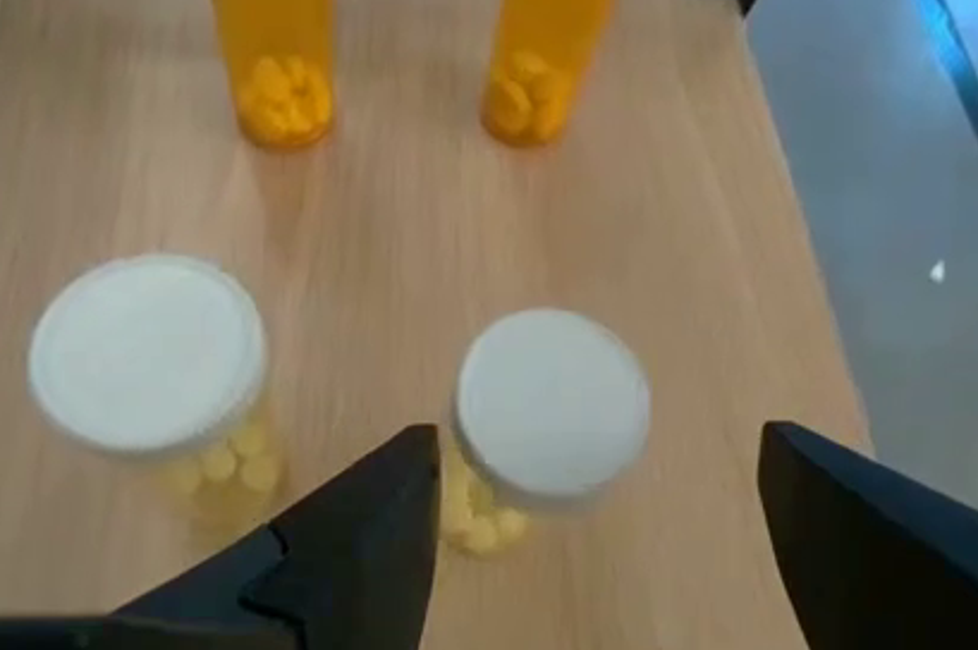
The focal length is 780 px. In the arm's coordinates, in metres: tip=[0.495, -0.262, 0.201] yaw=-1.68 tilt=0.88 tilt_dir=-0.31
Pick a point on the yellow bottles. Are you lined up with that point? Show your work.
Yellow bottles: pixel (553, 428)
Going straight down, the gripper lands at: (614, 453)
Offset right in the picture ≈ -0.011 m
Offset up in the picture ≈ -0.001 m
Picture right, in the arm's axes = (cos(yaw), sin(yaw)) = (cos(-1.68), sin(-1.68)) = (-0.109, -0.994)
Picture up, in the arm's axes = (-sin(yaw), cos(yaw)) = (0.994, -0.109)
Move = offset right * picture right + offset up * picture up = -0.011 * (-0.109, -0.994) + (-0.001) * (0.994, -0.109) = (0.000, 0.011) m
New position = tip + move = (0.495, -0.262) + (0.000, 0.011) = (0.495, -0.251) m
Distance to move = sqrt(0.000^2 + 0.011^2) = 0.011 m
Lined up (within 0.02 m)? 0.011 < 0.02, so yes
